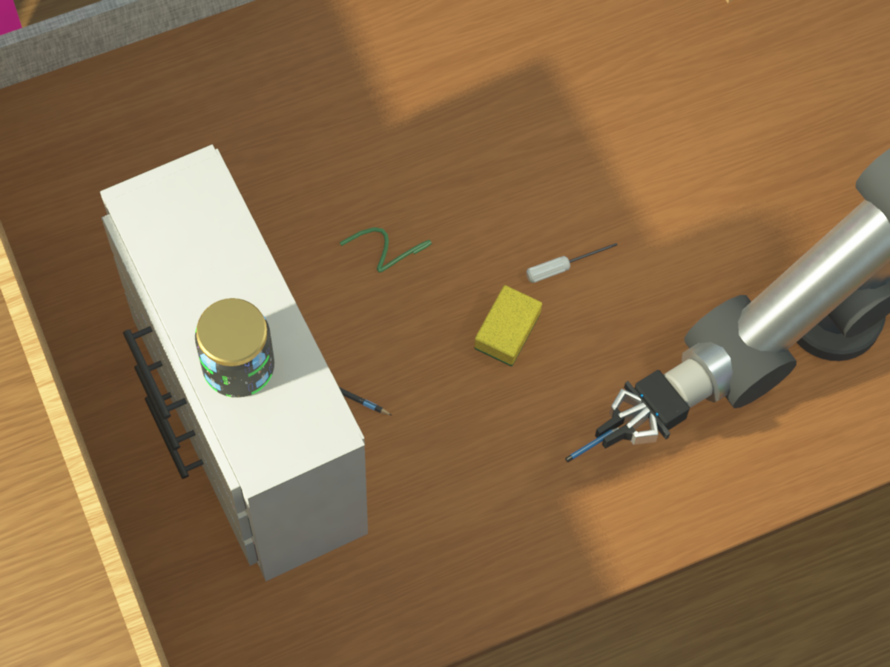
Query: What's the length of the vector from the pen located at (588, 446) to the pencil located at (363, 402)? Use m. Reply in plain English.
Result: In the real scene, the pen located at (588, 446) and the pencil located at (363, 402) are separated by 0.34 m, point to point.
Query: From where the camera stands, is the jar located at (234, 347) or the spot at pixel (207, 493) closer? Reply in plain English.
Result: Of the jar located at (234, 347) and the spot at pixel (207, 493), the one in front from the camera's view is the jar located at (234, 347).
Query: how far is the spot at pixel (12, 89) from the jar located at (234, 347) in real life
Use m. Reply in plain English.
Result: Taking depth into account, the jar located at (234, 347) and the spot at pixel (12, 89) are 0.88 m apart.
